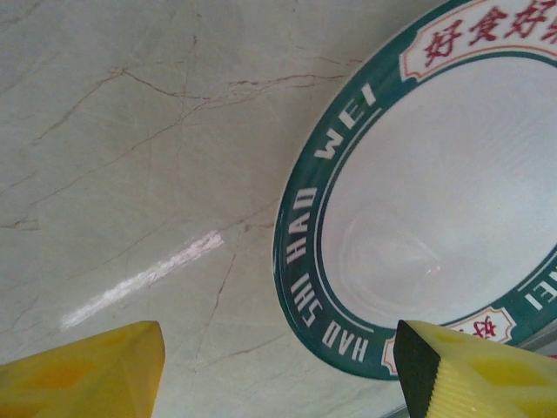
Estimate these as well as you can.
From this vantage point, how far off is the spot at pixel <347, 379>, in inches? 7.8
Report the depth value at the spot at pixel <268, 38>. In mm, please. 109
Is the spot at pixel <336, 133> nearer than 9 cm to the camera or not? No
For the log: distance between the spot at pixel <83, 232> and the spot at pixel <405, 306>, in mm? 147
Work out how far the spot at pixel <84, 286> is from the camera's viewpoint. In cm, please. 13.4
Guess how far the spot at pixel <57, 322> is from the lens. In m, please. 0.139
